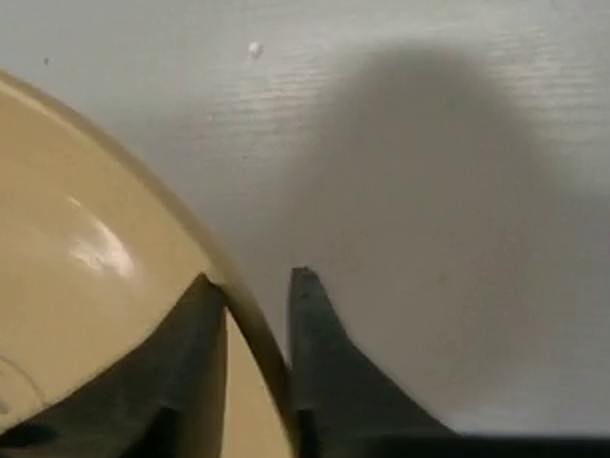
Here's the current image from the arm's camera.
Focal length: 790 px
the depth at point (579, 231)?

0.244 meters

the depth at point (147, 201)?

0.154 meters

the depth at point (191, 357)?

0.118 meters

the depth at point (417, 125)?

0.263 meters

the depth at point (133, 259)?

0.161 meters

the depth at point (13, 191)?

0.166 meters

At what distance from the camera does point (421, 205) appear?

0.266 meters

